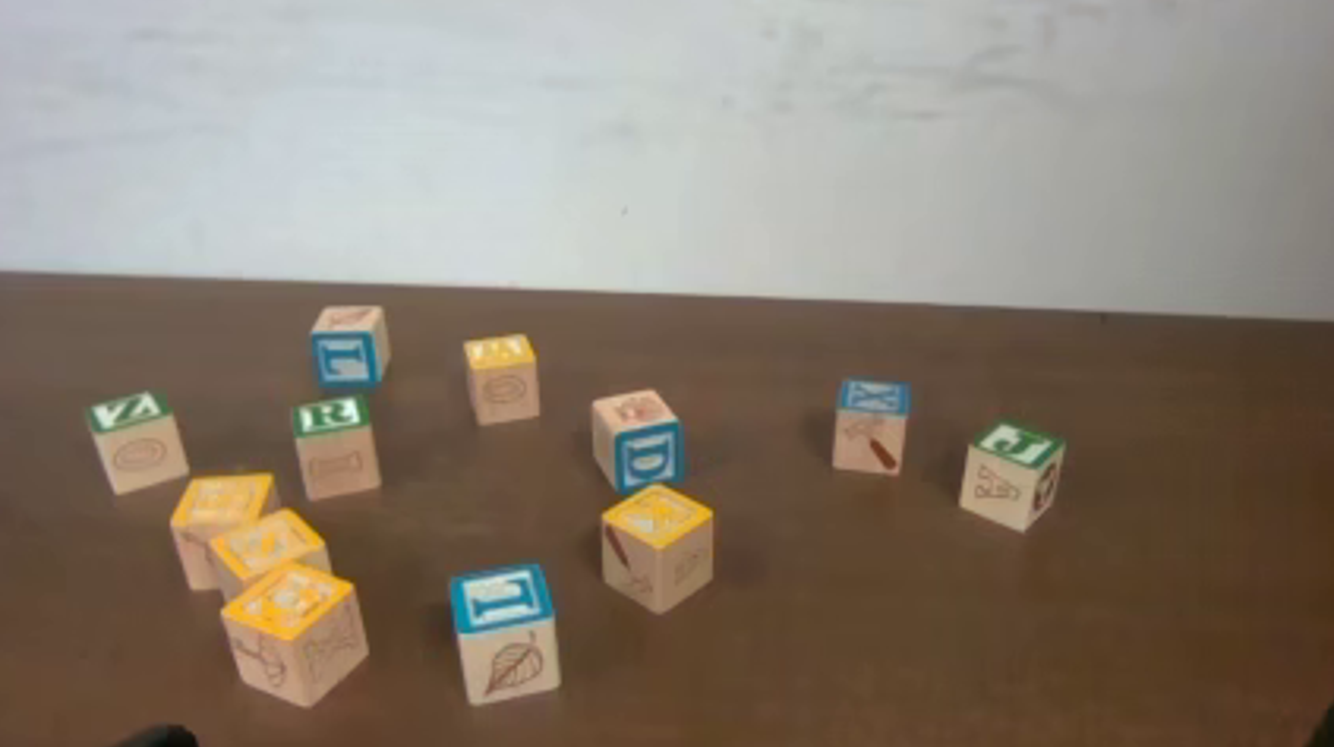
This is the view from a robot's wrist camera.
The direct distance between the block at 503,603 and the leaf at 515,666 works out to 2.1 cm.
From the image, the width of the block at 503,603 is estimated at 3.0 cm.
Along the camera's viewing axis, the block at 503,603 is 32.9 cm out.
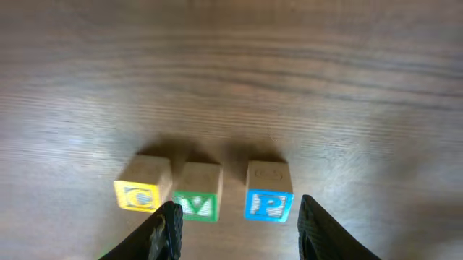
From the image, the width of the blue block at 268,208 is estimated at 3.0 cm.
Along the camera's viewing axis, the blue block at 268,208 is 15.8 cm out.
